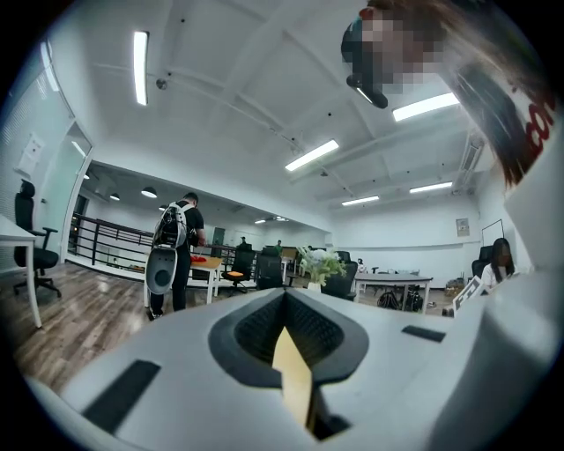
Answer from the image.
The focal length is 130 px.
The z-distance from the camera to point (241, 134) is 275.4 cm.
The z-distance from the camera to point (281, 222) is 589.1 cm.
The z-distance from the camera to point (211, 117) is 223.9 cm.
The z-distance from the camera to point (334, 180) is 401.3 cm.
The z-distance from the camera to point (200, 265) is 149.0 cm.
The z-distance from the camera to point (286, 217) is 418.7 cm.
